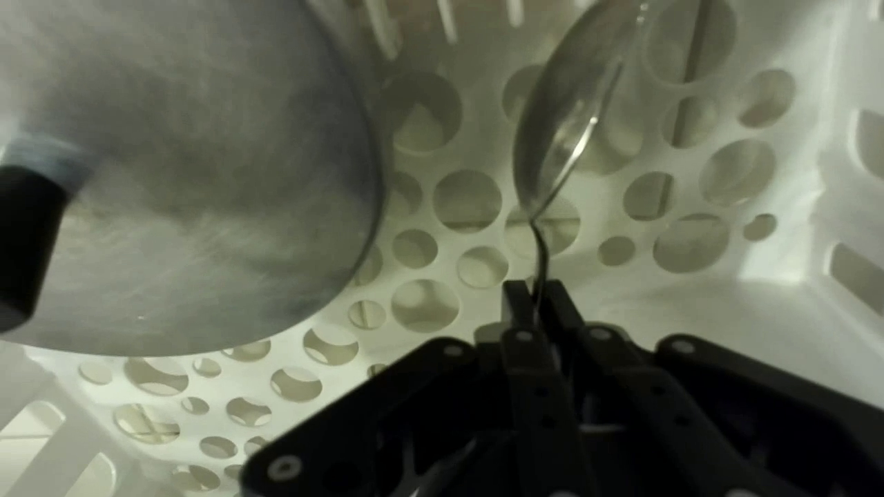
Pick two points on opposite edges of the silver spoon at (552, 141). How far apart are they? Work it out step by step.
True span ≈ 2.0 cm
Endpoints: (517, 128), (582, 152)
Apparent span = √((582 − 517)² + (152 − 128)²) = 69 px
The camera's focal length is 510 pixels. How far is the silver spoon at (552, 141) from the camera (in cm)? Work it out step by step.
Depth = focal length × true span / apparent span = 510 × 2.0 / 69 = 14.8 cm
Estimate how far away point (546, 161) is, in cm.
14.7
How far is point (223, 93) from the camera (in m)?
0.10
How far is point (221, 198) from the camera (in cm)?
12.2
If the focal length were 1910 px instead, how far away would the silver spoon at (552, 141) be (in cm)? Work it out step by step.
Depth = focal length × true span / apparent span = 1910 × 2.0 / 69 = 55.4 cm
